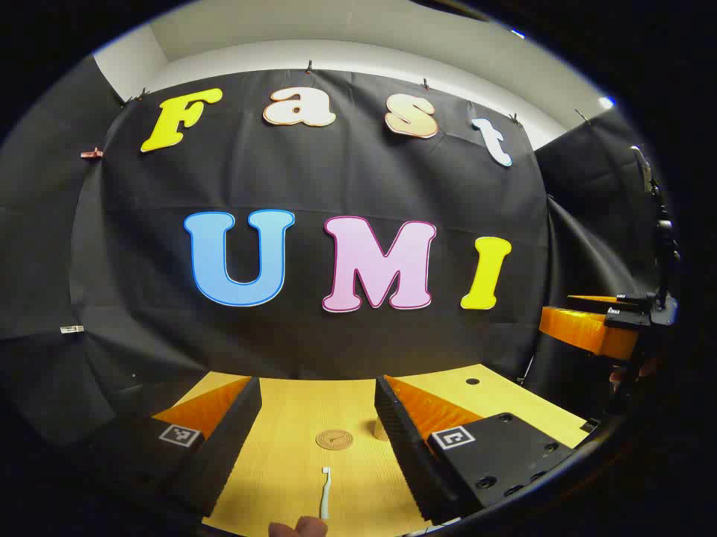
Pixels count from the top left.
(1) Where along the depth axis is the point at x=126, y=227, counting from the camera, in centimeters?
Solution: ~52.2cm
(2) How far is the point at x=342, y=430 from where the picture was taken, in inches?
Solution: ~18.7in
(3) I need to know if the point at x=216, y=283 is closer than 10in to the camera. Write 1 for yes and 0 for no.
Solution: 0
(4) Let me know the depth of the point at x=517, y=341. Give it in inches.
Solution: ~34.4in
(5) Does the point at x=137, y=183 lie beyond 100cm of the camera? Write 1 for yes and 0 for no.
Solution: 0
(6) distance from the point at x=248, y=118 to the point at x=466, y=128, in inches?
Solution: ~32.2in
